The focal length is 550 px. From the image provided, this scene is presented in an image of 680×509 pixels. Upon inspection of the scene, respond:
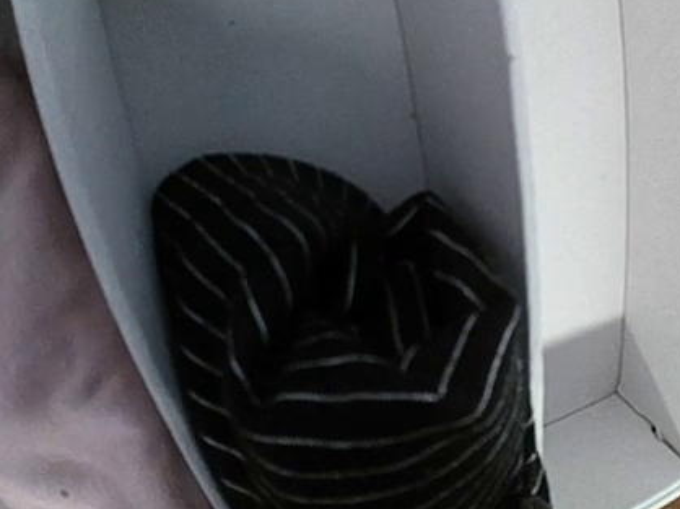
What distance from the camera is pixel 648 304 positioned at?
5.45 inches

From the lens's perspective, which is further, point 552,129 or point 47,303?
point 552,129

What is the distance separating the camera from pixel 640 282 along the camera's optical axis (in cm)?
13.9

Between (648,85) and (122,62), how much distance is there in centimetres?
11.8

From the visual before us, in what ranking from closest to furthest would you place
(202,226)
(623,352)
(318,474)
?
1. (318,474)
2. (202,226)
3. (623,352)

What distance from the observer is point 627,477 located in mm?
136

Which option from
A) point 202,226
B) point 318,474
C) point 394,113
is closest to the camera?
point 318,474

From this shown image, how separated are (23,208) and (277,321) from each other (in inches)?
1.65

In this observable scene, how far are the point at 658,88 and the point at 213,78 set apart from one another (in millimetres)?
100

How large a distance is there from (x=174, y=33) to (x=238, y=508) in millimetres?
84

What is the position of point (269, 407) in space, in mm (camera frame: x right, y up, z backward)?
(-9, -19, -67)

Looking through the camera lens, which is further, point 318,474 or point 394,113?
point 394,113

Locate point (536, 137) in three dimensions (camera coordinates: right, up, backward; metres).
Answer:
(0.046, 0.028, -0.122)

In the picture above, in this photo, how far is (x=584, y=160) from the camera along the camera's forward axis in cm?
12.8

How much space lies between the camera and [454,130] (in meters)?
0.094

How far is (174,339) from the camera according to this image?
0.274 ft

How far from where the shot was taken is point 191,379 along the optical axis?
79mm

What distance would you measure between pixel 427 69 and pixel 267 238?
0.144 ft

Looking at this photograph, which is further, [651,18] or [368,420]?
[651,18]

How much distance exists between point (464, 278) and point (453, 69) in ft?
0.115

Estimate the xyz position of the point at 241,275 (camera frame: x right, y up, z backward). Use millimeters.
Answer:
(-15, -3, -82)

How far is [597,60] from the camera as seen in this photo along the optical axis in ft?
0.386

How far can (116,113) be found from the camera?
9.1 cm
